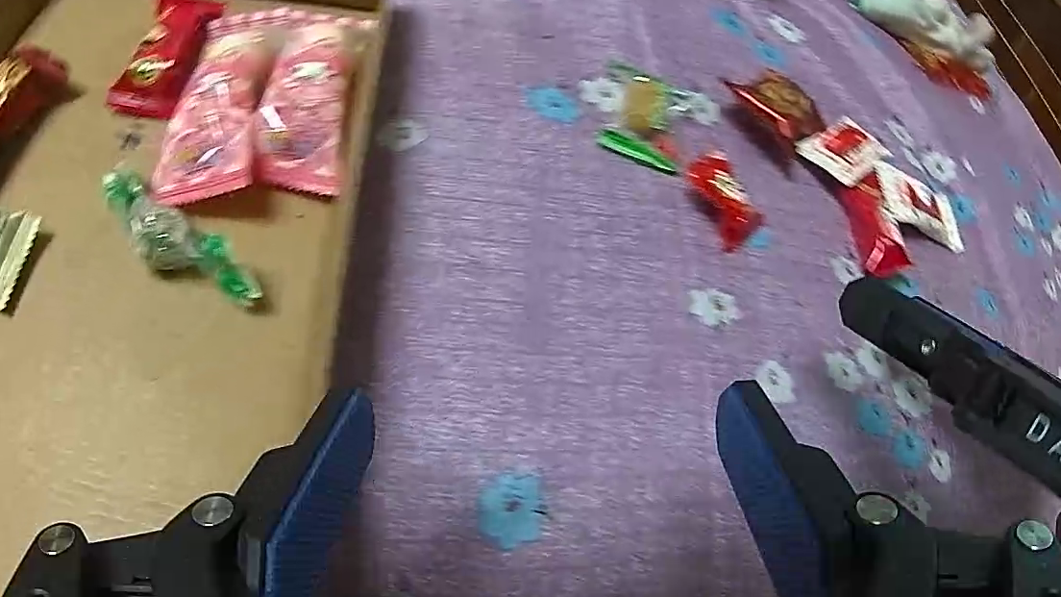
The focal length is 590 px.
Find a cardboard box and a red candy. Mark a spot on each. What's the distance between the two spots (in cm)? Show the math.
Cardboard box: pixel (121, 394), depth ≈ 14.0 cm
Red candy: pixel (735, 216), depth ≈ 23.7 cm
Difference across the image ≈ 21.3 cm
Depth difference = 23.7 − 14.0 = 9.7 cm
Total distance = √(difference across the image² + depth difference²) = √(21.3² + 9.7²) = 23.4 cm
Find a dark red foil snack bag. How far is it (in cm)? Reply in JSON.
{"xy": [159, 69], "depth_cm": 18.6}
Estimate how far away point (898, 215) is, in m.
0.268
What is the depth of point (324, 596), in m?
0.131
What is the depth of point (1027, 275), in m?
0.309
